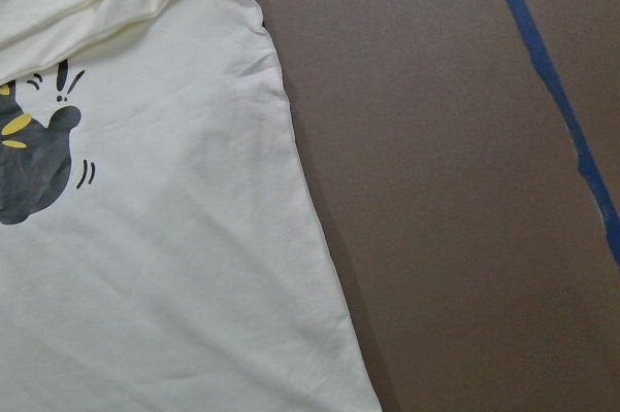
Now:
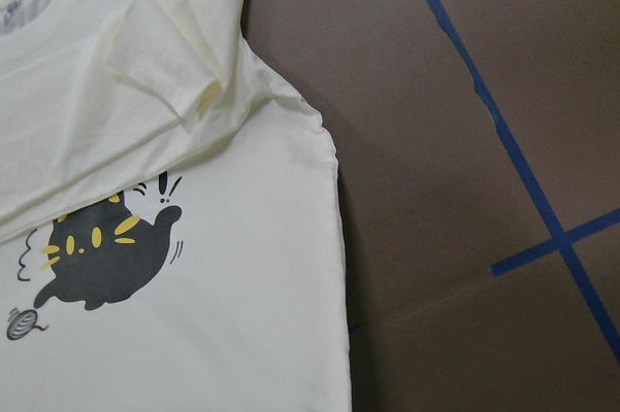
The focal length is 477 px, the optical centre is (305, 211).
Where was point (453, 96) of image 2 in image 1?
[544, 174]
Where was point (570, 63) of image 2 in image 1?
out of view
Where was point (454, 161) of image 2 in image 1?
[534, 270]
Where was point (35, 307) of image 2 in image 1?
out of view
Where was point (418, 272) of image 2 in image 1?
out of view
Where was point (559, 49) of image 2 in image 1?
out of view
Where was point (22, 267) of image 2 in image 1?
out of view
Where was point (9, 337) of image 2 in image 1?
out of view
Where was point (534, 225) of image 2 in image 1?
out of view
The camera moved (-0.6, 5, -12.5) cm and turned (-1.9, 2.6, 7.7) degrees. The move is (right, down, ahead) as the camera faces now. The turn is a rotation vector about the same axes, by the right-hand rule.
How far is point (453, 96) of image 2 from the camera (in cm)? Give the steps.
In image 1: (544, 174)
Lens distortion: small
Corrected for the turn = (544, 174) rotated by (1.9, -2.6, -7.7) degrees = (511, 129)
Shift in x = 511 - 453 = 58 px
Pixels from centre = 511 - 305 = 206 px
Depth = (focal length × move right - pixels from centre × move ahead) / shift = (477 × (-0.6) - 206 × (-12.5)) / 58 = (-286.2 - (-2575)) / 58 = 2288.8 / 58 = 39.5 cm
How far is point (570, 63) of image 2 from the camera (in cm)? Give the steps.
In image 1: out of view, so can't triangulate
Depth by eye ≈ 38.4 cm
